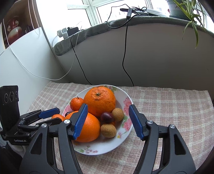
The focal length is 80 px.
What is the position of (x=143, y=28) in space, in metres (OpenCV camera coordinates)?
(0.118, -0.187, 0.211)

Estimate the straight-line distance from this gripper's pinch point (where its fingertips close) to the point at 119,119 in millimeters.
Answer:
40

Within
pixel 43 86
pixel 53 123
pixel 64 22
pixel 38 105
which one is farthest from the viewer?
pixel 64 22

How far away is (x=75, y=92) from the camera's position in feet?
0.98

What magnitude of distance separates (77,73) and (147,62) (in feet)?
1.30

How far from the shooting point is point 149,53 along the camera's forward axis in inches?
10.19

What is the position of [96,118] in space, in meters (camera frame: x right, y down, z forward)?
(-0.021, 0.063, 0.144)

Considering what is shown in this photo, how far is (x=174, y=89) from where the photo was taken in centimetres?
17.9

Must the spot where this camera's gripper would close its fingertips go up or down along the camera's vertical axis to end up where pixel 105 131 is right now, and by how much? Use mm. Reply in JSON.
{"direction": "down", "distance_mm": 44}

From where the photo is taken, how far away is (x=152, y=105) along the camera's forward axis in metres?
0.17

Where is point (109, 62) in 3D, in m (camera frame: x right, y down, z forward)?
(0.008, -0.094, 0.351)

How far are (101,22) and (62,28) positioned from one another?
62.5 centimetres

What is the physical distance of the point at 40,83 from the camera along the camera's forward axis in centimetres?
40.2

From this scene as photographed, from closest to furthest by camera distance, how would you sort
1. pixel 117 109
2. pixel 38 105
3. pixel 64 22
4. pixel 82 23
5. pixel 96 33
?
pixel 117 109
pixel 96 33
pixel 38 105
pixel 64 22
pixel 82 23

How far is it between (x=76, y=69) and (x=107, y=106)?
0.38 meters

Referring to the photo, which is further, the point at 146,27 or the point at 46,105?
the point at 46,105

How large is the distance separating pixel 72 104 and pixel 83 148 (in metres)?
0.10

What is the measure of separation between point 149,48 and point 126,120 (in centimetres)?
25.0

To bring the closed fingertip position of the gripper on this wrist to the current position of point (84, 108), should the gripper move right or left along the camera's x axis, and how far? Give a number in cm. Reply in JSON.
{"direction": "left", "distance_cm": 3.2}

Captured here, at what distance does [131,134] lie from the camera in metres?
0.14

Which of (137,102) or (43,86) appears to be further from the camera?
(43,86)

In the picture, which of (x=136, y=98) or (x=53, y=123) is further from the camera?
(x=136, y=98)

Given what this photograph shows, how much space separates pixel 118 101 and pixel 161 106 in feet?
0.36

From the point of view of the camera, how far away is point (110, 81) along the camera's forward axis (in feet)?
1.39

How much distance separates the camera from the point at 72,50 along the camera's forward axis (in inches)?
14.95

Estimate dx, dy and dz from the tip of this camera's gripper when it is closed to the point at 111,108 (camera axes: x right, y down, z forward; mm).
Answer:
(6, 12, 31)

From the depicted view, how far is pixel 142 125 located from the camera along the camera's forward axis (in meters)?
0.07
